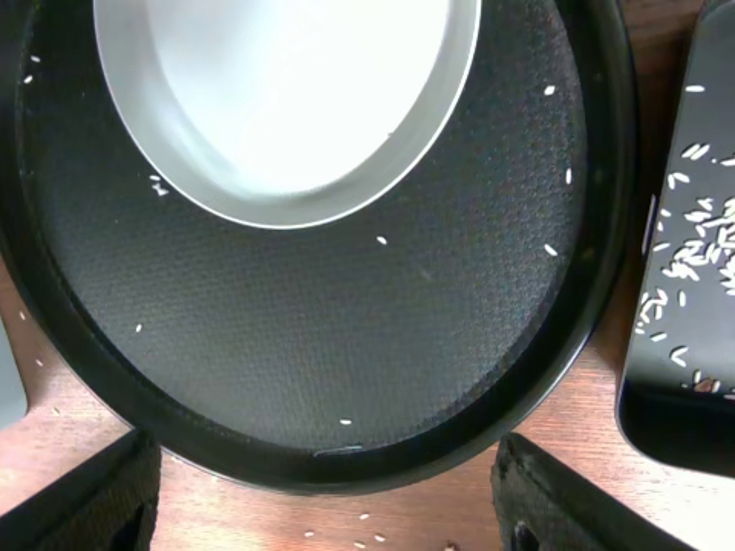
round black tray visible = Yep
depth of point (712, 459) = 0.21 m
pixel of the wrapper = Not in the image
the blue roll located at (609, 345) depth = Not in view
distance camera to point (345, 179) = 0.25 m
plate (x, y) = (282, 92)
